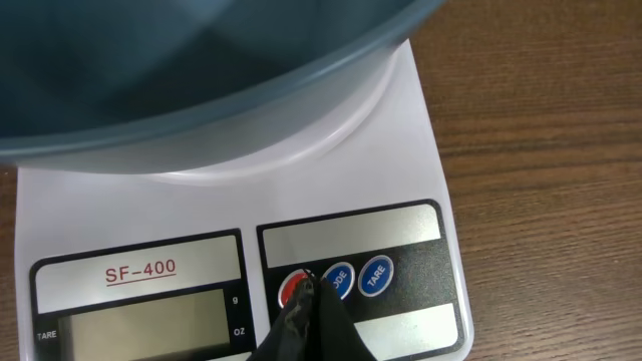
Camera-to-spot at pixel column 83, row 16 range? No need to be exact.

Roughly 5 inches from the viewpoint.

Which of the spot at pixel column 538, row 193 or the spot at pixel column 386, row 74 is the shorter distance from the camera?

The spot at pixel column 386, row 74 is the nearer one.

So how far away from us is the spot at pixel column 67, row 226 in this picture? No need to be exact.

I'd say 4 inches.

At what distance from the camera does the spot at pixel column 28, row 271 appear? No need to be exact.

4 inches, roughly.

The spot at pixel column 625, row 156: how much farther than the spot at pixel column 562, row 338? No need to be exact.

Estimated 1 inch.

